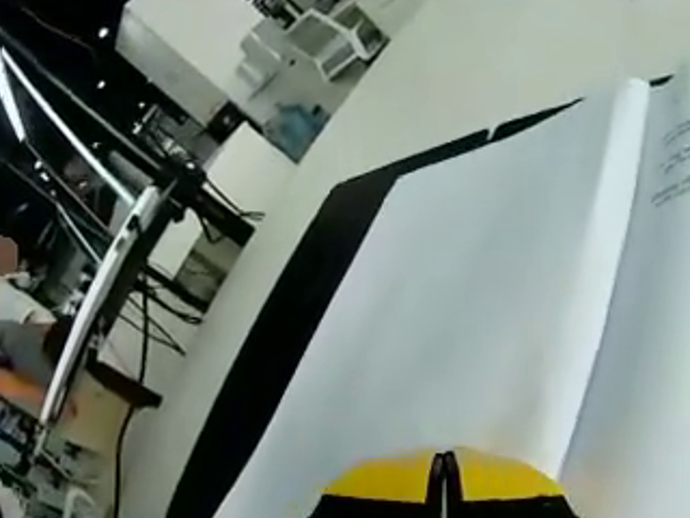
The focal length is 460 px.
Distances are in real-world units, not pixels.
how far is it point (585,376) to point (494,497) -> Around 4.5 cm.
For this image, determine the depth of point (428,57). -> Around 45.2 cm.
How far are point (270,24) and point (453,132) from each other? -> Around 376.3 cm.
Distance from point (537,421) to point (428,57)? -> Around 43.3 cm.
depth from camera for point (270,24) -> Around 346.0 cm.
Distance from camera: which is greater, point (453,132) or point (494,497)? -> Point (453,132).
